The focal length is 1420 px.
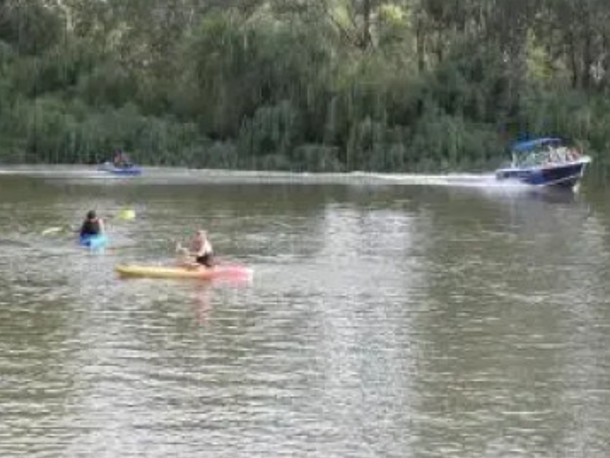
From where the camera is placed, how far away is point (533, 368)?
829 inches

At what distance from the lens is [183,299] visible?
91.8 ft

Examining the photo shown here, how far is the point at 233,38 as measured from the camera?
79.1m

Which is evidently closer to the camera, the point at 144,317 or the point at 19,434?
the point at 19,434

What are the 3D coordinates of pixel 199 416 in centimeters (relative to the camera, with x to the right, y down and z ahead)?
(-134, 236, 1783)

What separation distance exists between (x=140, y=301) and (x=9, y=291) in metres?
3.19

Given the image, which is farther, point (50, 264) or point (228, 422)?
point (50, 264)

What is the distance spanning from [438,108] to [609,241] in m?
37.5

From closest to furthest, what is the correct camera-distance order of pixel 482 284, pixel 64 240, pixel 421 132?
pixel 482 284
pixel 64 240
pixel 421 132

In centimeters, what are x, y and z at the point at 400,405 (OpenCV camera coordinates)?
(125, 232, 1855)

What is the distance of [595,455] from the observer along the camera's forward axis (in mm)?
16089

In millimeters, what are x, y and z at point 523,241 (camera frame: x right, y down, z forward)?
(6107, 359, 39659)

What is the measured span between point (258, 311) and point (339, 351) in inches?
167

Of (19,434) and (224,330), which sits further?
(224,330)

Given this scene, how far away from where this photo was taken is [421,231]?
42329 mm

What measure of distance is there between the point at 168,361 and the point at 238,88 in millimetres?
58895

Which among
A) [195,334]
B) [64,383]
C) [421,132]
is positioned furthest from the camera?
[421,132]

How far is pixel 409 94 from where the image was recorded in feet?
252

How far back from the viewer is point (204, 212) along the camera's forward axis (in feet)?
162

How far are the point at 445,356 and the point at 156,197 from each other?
36.1 m

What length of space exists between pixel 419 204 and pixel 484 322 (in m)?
27.9

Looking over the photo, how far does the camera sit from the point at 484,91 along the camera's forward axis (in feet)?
256

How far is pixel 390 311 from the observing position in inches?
1048
